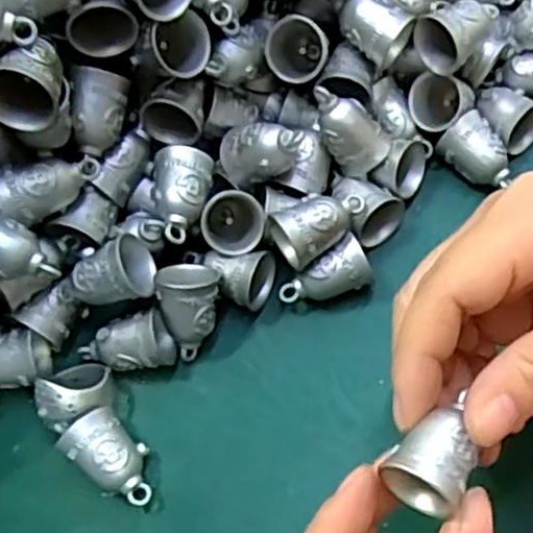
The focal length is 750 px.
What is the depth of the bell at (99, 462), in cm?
28.4
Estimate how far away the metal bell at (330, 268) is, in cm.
30.7
